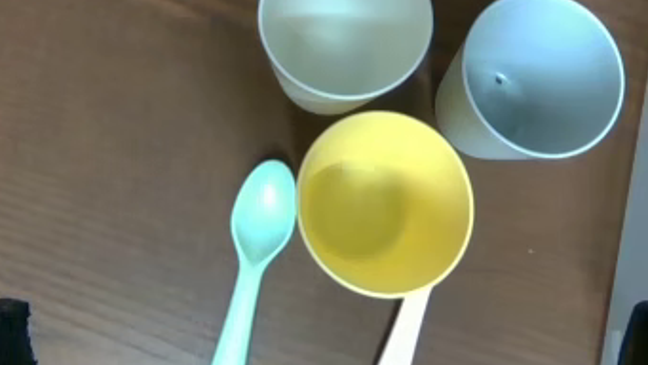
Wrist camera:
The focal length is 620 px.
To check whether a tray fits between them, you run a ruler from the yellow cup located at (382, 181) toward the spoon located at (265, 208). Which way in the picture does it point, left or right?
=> Left.
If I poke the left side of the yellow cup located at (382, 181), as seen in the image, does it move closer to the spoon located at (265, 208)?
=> No.
